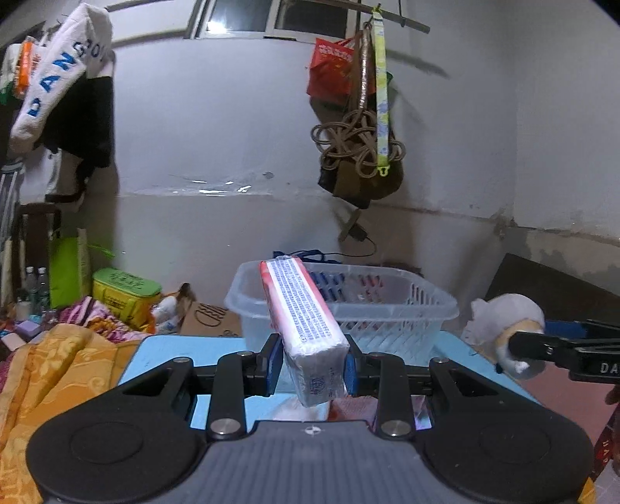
nearer the camera? the tabletop located at 163,349 or the spot at pixel 169,61 Answer: the tabletop located at 163,349
Please verify whether the lens is less than 19 inches from the spot at pixel 158,325. (Y/N) Answer: N
Identify whichever of the basket located at 388,310 and the pack located at 306,322 lies farther from the camera. Answer: the basket
Could you tell me how far apart the tabletop located at 163,349 and the spot at pixel 169,61 really are (inches)? Answer: about 44.2 inches
Is the spot at pixel 470,214 or the spot at pixel 105,388 the nearer one? Answer: the spot at pixel 105,388
Can you measure the pack located at 306,322 to the basket located at 388,310 (inches)? Answer: about 7.6 inches
